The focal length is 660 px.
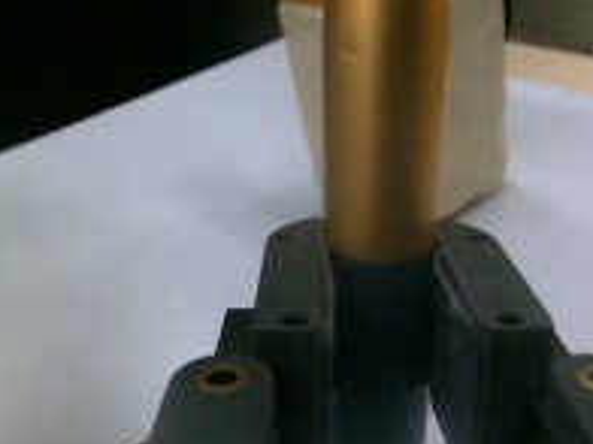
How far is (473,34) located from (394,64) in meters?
0.22

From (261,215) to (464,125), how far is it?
0.12 metres

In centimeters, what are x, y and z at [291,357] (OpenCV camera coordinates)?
(0.0, 1.4, 6.9)

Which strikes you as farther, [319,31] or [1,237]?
[1,237]

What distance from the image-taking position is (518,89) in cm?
43.1

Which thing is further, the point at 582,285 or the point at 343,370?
the point at 582,285

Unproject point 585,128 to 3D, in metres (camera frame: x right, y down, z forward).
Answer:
(0.165, -0.053, 0.369)

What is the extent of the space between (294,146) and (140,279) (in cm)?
14.4

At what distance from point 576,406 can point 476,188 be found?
0.26 metres

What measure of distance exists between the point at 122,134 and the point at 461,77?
30.1 cm

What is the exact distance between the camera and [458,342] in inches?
2.95

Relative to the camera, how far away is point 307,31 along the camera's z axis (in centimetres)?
28.8

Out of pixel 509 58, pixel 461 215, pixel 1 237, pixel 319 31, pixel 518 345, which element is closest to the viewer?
pixel 518 345

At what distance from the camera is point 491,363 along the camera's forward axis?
6.8 centimetres

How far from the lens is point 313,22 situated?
281mm

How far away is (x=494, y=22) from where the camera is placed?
11.11 inches

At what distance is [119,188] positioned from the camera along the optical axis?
424mm

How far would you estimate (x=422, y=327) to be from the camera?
0.275 feet

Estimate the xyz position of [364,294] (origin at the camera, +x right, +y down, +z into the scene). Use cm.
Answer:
(0.9, 0.9, 8.2)

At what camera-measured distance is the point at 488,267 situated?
0.264ft

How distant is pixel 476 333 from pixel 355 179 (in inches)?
0.90

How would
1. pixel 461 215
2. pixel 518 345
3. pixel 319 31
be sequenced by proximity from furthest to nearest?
pixel 461 215 > pixel 319 31 > pixel 518 345

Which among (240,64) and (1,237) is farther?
(240,64)
